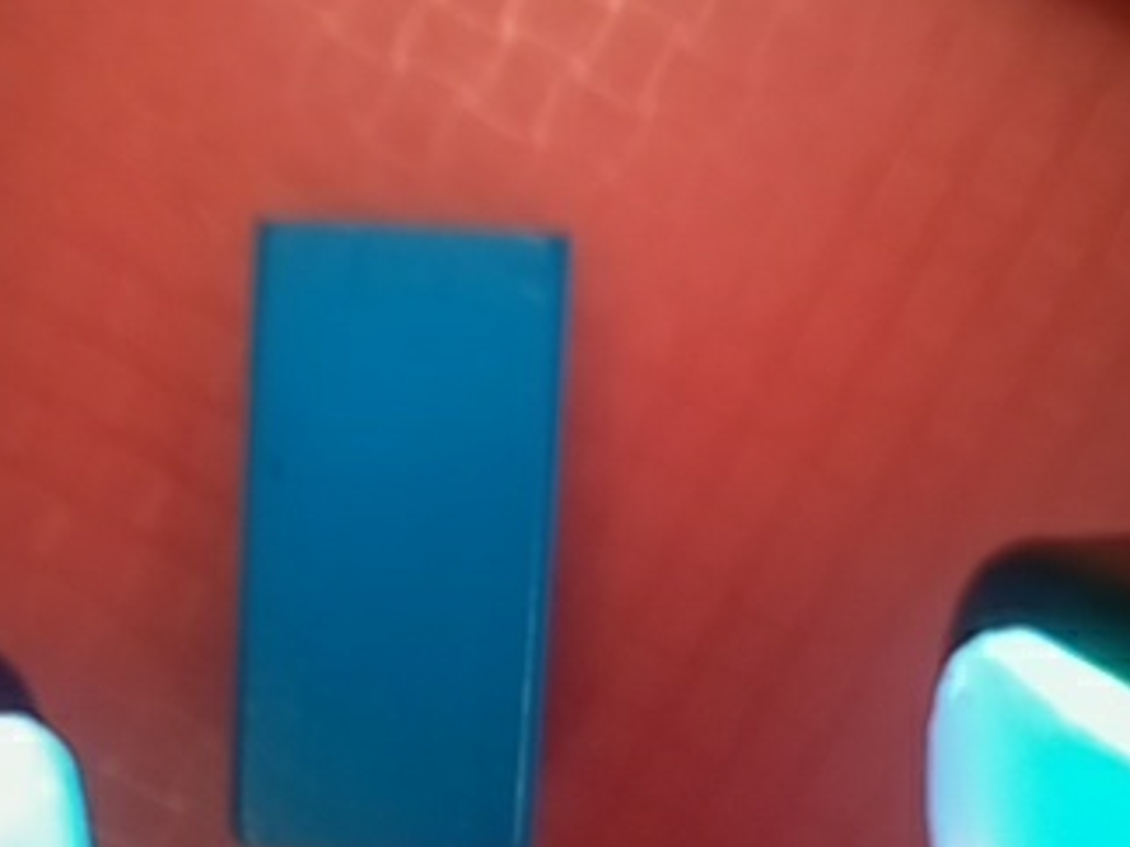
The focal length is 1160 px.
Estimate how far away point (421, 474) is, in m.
0.11
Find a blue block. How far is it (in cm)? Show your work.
Pixel: (404, 537)
Edge pixels: (244, 537), (555, 552)
Apparent size = sqrt((555 - 244)^2 + (552 - 537)^2) = 311 px
Actual size: about 2.9 cm
Depth = focal length * actual size / apparent size = 1160 * 2.9 / 311 = 10.8 cm
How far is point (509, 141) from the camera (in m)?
0.12
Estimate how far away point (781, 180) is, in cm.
12.4
